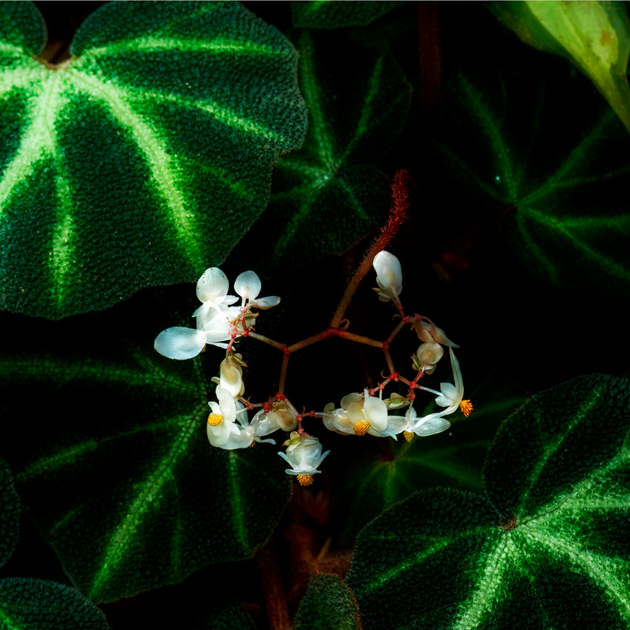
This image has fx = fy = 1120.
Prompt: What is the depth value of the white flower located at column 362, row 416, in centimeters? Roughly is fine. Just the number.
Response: 22

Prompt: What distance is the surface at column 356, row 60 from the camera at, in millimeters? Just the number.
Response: 264

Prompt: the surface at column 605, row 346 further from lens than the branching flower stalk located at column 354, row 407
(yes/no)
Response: Yes

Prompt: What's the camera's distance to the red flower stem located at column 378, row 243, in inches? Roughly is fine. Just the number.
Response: 9

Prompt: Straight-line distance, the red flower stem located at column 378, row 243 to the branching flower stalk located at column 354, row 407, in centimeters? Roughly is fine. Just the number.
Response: 3

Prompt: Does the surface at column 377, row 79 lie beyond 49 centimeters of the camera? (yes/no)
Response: No

